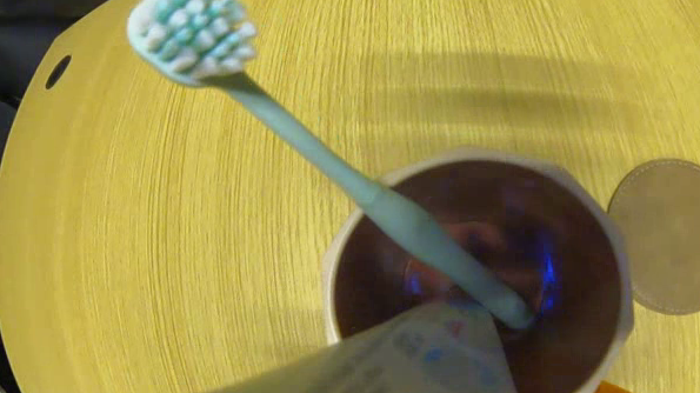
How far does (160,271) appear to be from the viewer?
276 millimetres

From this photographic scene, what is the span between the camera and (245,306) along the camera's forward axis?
247 mm

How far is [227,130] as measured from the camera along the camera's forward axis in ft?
0.938

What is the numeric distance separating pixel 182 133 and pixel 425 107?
20.5 centimetres

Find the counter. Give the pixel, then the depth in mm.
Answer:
[205, 190], 278 mm

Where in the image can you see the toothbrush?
(322, 166)

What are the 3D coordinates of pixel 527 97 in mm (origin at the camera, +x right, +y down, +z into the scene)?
(115, -80, 227)

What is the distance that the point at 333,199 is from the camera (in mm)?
245

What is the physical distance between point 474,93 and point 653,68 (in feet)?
0.517

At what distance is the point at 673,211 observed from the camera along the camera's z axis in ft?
0.605

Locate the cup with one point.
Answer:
(575, 272)

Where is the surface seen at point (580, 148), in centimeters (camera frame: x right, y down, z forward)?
(14.7, -3.9, 21.0)

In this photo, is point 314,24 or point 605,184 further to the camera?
point 314,24

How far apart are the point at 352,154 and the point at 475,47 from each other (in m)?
0.126

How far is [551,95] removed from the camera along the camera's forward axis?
22.4 cm

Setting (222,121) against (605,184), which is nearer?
(605,184)

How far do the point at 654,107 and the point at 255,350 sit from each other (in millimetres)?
353

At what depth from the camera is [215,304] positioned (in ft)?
0.834

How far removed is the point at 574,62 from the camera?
0.226 m

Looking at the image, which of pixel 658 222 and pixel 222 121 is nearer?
pixel 658 222

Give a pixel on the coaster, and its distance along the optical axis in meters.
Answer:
[675,237], 0.180 meters
